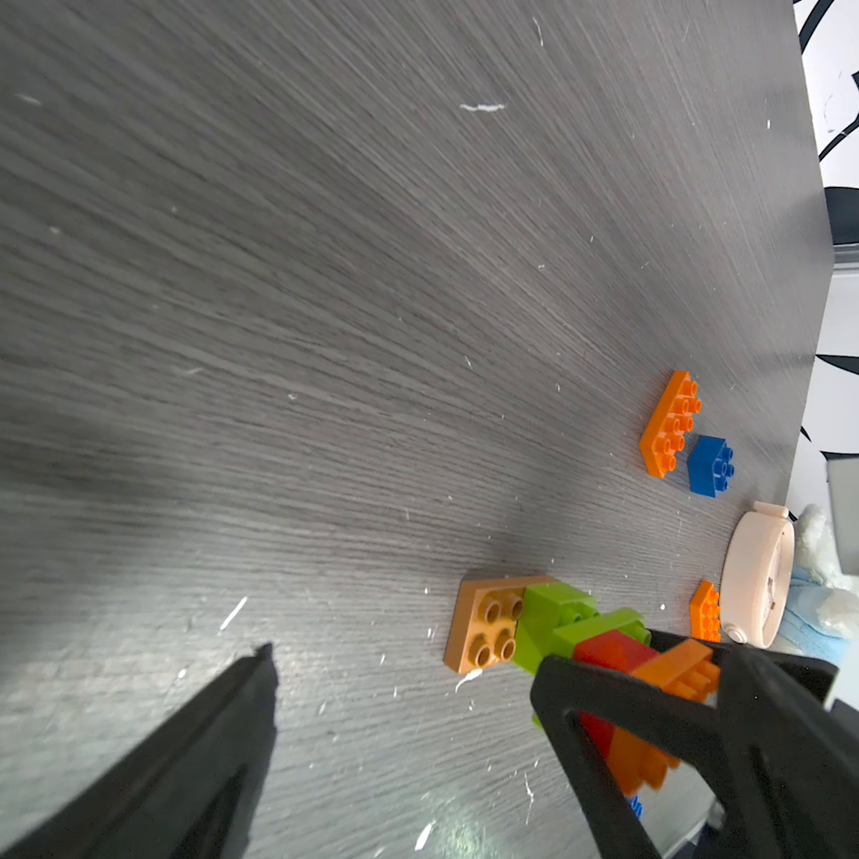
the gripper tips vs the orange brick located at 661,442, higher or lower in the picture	lower
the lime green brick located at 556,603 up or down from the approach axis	down
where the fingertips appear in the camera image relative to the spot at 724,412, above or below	below
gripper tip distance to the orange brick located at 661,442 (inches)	9.4
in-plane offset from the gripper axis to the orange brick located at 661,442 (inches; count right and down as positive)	+4.3, +2.5
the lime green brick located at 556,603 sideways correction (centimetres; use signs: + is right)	+2.9
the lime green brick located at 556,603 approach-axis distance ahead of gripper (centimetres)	8.6
